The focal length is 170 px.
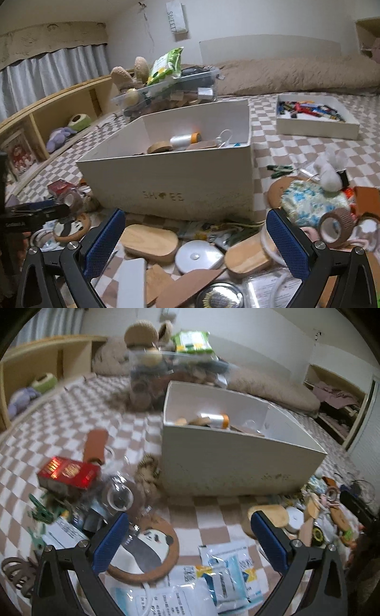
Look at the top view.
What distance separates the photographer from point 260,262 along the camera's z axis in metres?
0.139

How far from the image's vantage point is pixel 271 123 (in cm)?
50.2

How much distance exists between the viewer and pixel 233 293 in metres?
0.117

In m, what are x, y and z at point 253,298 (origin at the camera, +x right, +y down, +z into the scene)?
(0.063, 0.145, 0.111)

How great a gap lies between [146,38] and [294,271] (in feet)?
5.180

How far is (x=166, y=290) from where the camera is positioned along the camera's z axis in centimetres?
13.8

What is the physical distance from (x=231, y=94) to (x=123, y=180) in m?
0.860

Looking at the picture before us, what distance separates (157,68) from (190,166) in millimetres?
443

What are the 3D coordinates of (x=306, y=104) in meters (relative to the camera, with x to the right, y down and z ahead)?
(0.471, -0.209, 0.540)

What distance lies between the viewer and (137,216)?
10.72 inches

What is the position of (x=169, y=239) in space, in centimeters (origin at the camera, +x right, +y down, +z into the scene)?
(-2.8, 11.2, 19.8)

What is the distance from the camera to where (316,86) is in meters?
0.689

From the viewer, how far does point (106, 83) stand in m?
1.081

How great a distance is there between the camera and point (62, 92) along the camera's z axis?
0.658 meters

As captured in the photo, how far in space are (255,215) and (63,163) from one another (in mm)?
727

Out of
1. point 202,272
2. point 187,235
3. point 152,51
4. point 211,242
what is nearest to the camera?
point 202,272

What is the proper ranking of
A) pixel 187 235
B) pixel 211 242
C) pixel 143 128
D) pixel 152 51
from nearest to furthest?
1. pixel 211 242
2. pixel 187 235
3. pixel 143 128
4. pixel 152 51

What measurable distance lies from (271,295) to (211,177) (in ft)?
0.494

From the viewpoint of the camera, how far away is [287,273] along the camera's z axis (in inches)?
4.59

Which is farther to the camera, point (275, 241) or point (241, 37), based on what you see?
point (241, 37)

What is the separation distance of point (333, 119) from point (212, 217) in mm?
551

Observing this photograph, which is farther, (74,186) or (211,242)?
(74,186)

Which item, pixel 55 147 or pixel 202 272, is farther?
pixel 55 147
